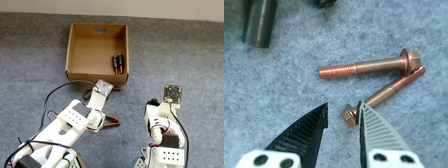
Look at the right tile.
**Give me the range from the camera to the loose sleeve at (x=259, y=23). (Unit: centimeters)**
10.8 cm.

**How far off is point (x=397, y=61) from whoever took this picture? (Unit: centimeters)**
Close to 11.9 cm.

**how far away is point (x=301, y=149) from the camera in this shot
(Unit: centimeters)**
About 8.1 cm.

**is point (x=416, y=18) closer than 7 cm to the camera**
no

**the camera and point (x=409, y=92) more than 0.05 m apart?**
yes

